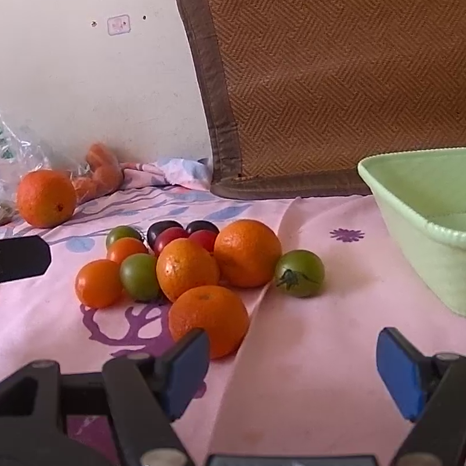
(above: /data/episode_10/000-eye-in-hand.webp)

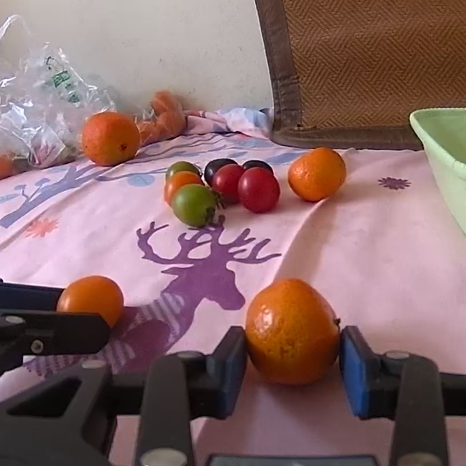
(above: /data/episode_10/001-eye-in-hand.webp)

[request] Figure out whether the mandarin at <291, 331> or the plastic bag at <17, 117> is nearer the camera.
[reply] the mandarin
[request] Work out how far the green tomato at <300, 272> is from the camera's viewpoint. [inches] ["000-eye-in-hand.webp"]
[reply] 9.2 inches
